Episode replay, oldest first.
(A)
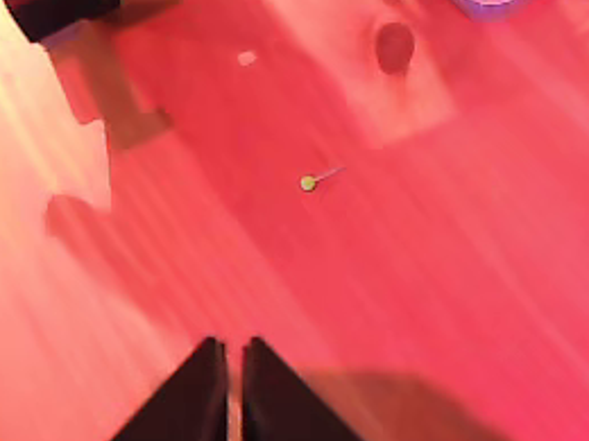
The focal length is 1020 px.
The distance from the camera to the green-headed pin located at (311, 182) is 276 millimetres.
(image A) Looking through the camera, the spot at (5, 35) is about 307 millimetres away.
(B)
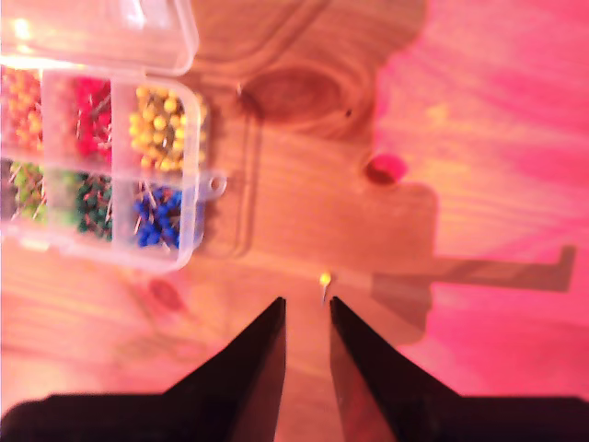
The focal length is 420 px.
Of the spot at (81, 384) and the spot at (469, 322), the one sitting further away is the spot at (81, 384).
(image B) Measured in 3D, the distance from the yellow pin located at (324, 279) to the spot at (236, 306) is 39 millimetres.
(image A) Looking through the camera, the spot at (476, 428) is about 250 millimetres away.
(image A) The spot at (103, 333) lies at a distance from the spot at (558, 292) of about 116 millimetres.
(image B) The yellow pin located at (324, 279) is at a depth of 158 millimetres.
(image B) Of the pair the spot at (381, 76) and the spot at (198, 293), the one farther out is the spot at (198, 293).
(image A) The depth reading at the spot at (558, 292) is 258 millimetres.
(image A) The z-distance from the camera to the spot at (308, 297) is 266 millimetres.
